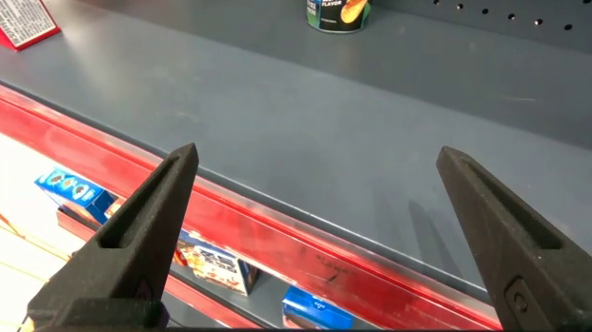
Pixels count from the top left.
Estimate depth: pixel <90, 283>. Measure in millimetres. It's 65 millimetres away.
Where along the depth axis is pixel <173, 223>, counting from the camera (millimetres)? The camera is 98 millimetres from pixel <173, 223>.
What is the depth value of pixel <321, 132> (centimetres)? Its depth is about 22.8 centimetres.
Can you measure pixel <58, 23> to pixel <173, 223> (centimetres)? Straight line: 35.2 centimetres.
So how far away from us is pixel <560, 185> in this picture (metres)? Maybe 0.201 metres.
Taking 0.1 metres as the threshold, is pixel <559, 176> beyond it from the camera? yes
